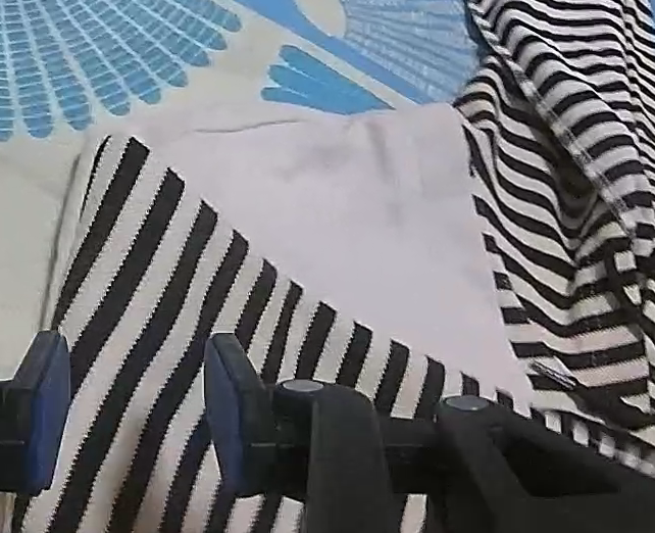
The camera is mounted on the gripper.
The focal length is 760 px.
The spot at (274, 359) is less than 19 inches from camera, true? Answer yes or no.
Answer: Yes.
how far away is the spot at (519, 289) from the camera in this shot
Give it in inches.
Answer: About 13.1 inches.
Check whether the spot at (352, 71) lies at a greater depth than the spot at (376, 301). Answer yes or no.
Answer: Yes.
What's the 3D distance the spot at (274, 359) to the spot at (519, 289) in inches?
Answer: About 5.3 inches.
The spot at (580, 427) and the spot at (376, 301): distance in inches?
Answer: About 4.2 inches.
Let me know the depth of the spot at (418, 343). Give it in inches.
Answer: About 11.6 inches.
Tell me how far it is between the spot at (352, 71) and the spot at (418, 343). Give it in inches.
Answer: About 5.6 inches.
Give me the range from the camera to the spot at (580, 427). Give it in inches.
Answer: About 12.1 inches.
